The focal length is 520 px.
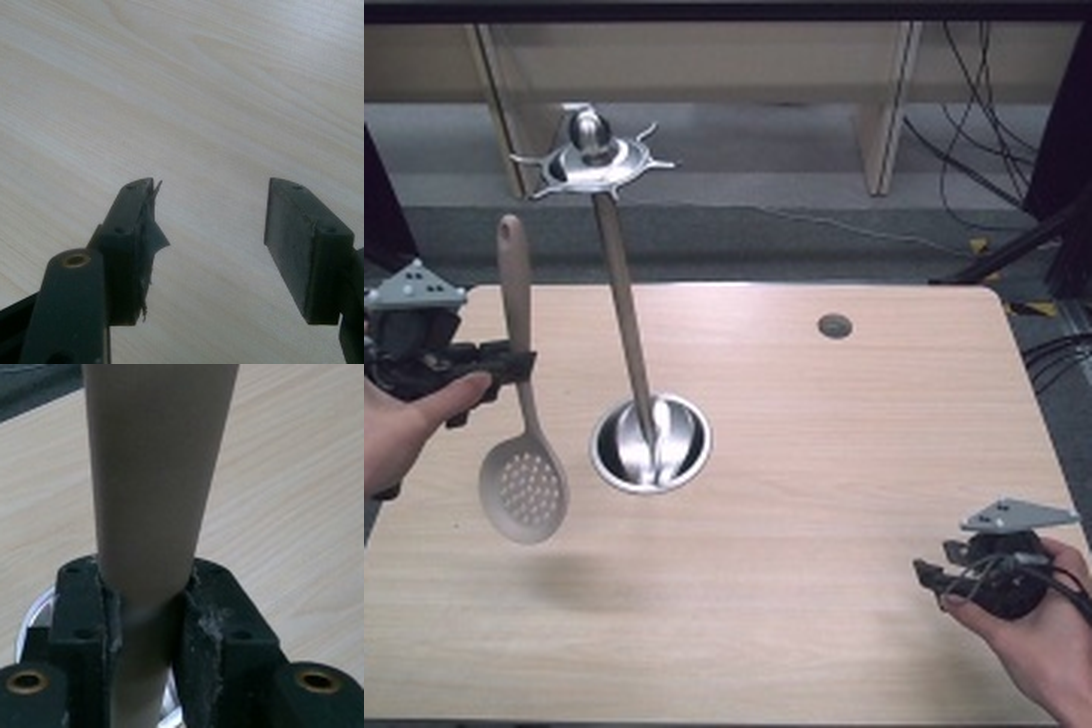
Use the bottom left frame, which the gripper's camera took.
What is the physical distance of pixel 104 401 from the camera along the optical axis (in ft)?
0.22

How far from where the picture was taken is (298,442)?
1.818 ft

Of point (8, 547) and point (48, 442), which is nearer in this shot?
point (8, 547)

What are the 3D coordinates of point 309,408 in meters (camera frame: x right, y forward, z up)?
(0.133, 0.589, 0.147)

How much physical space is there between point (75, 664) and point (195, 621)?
0.083 ft

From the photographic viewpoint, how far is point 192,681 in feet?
0.30

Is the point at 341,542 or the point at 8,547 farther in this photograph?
the point at 341,542

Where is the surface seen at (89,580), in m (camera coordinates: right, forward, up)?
(-0.017, 0.095, -0.006)

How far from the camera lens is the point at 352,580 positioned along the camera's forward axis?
45.8 cm

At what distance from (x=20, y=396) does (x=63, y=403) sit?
1.12 metres

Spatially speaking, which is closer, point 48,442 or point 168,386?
point 168,386

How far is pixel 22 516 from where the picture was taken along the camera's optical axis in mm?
461

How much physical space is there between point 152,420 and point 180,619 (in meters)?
0.05

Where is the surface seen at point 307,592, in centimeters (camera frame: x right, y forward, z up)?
(10.0, 44.5, -3.9)

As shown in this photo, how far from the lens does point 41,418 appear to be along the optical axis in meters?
0.54

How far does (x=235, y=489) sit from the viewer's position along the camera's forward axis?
1.659 ft

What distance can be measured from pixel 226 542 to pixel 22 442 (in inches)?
9.13

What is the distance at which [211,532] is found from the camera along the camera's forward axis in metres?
0.47

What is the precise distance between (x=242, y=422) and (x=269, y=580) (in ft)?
0.64

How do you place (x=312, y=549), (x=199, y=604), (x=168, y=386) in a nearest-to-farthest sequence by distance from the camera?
(x=168, y=386) < (x=199, y=604) < (x=312, y=549)

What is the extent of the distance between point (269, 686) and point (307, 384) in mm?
585

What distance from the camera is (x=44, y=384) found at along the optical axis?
1613 mm

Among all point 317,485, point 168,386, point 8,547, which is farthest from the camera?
point 317,485
